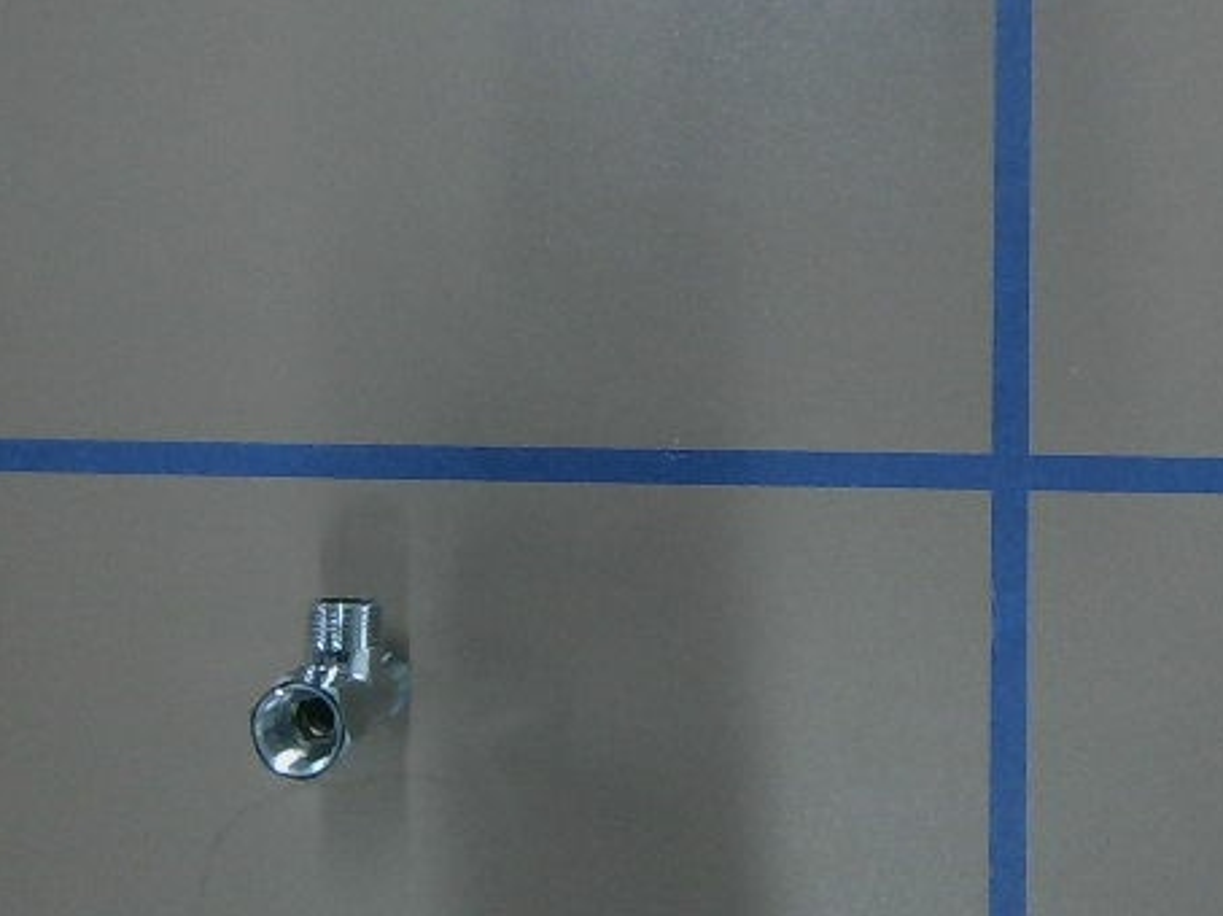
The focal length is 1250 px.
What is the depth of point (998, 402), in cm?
35.2
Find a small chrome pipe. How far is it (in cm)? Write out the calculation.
Position in the image: (321, 707)
Edges: (287, 778), (379, 622)
Size in the image = √((379 - 287)² + (778 - 622)²) = 181 px
True size ≈ 4.7 cm
Depth = focal length · true size / size in the image = 1250 · 4.7 / 181 = 32.5 cm
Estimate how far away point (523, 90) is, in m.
0.368
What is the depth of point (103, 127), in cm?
37.8
